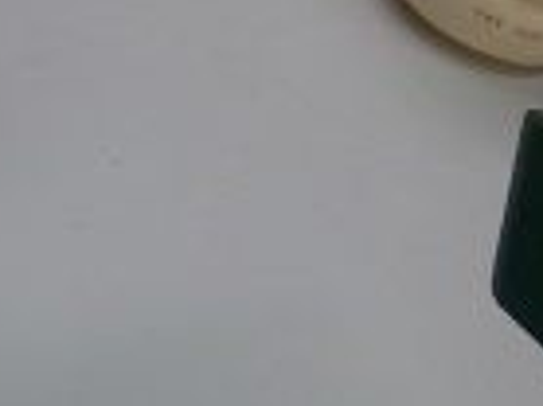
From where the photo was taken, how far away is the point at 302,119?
32.8cm

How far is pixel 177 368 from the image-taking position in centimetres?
23.1

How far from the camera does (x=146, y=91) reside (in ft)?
0.988

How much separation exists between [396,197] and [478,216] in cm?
3.2

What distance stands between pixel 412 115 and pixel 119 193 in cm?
14.3

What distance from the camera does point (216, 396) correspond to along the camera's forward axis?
9.09 inches

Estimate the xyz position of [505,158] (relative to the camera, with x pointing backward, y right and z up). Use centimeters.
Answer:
(-36.5, 9.0, 1.9)

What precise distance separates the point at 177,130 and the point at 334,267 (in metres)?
0.069

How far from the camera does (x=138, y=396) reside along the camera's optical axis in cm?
22.0

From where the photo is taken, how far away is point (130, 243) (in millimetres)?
252

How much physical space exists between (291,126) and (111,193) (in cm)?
8.6

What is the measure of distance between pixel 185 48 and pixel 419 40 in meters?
0.123

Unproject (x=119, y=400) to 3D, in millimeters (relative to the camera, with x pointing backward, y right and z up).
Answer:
(-216, -39, -50)

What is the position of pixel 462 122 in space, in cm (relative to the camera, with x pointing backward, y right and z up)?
(-37.0, 7.5, 3.3)

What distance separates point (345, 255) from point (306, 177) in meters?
0.033

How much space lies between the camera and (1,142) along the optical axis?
0.256 m

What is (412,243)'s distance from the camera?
305 mm

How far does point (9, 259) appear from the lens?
229 mm
